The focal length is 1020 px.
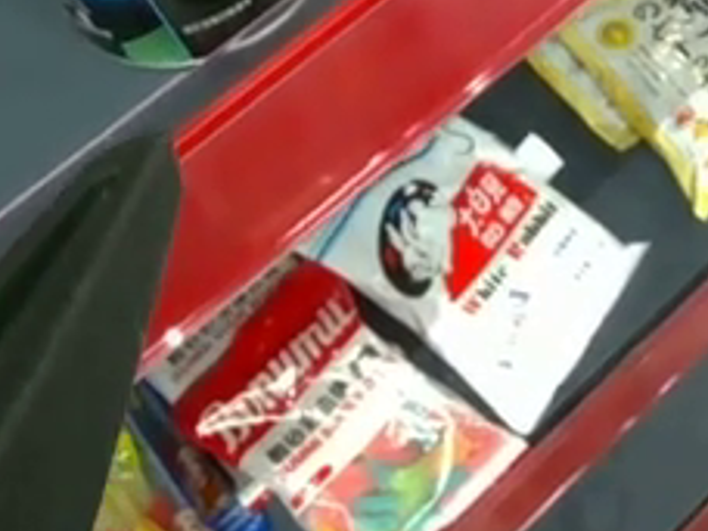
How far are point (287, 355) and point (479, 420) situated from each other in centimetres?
11.6

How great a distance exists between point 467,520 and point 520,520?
0.034 metres

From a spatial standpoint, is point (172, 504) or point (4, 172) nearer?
point (4, 172)

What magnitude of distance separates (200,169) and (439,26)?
6.5 cm

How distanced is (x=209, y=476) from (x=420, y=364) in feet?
0.451

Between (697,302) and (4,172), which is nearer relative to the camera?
(4,172)

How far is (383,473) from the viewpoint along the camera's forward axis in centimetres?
58.0

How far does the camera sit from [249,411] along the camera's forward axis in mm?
593

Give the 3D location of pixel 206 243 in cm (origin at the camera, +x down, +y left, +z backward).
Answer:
(-0.5, 3.2, -23.8)

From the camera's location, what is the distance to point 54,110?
236 mm

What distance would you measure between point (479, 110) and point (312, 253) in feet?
0.509

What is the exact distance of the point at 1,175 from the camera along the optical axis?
232mm

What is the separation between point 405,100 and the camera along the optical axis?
246 mm

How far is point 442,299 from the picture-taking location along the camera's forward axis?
59.4cm

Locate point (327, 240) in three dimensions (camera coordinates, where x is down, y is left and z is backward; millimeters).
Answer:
(-14, 14, -617)

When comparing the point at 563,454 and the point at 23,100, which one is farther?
the point at 563,454

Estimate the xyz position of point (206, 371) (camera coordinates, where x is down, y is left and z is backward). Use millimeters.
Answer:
(63, 84, -623)

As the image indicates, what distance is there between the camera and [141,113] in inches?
9.03

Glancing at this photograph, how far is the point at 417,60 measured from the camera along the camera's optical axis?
0.242 m

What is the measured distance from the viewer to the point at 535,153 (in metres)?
0.627

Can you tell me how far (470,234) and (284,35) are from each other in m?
0.385
